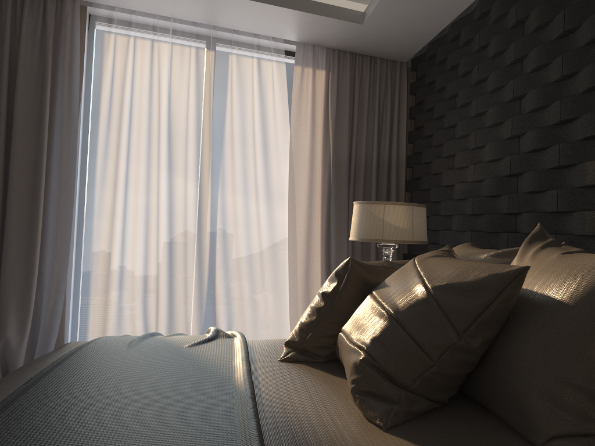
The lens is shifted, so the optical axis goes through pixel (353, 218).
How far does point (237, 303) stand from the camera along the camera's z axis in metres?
3.78

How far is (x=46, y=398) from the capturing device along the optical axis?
126cm

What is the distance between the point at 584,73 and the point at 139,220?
289 cm

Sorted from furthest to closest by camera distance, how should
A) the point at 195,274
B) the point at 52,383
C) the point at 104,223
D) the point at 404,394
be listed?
the point at 195,274
the point at 104,223
the point at 52,383
the point at 404,394

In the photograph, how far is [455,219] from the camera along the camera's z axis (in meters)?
3.22

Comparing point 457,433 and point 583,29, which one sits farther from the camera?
point 583,29

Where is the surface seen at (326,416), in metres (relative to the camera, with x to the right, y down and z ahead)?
(-0.07, 0.48, 1.25)

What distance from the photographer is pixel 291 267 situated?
394 centimetres

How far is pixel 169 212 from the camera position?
11.9 ft

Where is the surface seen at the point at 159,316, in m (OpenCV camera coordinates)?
(-1.38, 0.70, 3.62)

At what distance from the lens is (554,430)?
1083 millimetres

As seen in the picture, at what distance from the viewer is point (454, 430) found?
1.19 metres

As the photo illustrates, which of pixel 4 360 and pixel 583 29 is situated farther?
pixel 4 360

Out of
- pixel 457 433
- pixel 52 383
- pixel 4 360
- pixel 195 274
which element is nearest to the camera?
pixel 457 433

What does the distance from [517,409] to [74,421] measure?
986mm

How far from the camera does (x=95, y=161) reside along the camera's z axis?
11.3 feet

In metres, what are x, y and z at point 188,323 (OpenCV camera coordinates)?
(-1.19, 0.76, 3.69)

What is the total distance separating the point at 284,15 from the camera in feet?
11.3

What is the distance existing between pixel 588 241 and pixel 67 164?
122 inches

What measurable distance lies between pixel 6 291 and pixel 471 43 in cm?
322

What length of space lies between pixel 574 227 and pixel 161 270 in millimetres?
2753

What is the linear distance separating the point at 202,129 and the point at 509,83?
2139mm

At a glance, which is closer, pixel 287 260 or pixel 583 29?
pixel 583 29
